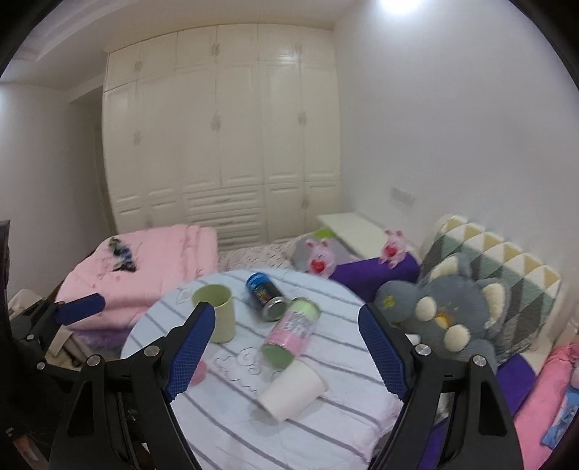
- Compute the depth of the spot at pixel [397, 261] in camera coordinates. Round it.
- 0.9 m
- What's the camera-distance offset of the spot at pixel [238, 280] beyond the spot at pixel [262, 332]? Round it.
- 0.2 m
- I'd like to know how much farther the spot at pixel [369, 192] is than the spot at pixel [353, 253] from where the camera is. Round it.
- 0.4 m
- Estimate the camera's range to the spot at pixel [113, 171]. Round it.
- 1.6 m
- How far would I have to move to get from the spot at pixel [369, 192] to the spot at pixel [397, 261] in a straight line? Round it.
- 1.0 m
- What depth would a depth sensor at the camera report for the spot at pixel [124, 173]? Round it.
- 1.7 m
